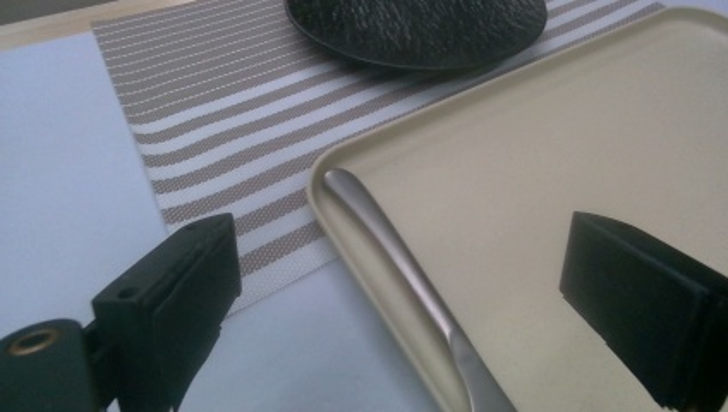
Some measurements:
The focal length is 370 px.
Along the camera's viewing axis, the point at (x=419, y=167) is 8.3 inches out.
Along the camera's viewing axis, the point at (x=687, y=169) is 8.6 inches out.
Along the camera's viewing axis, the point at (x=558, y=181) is 8.3 inches out.
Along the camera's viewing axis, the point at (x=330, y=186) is 7.8 inches out.
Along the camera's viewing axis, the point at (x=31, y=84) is 10.0 inches out.
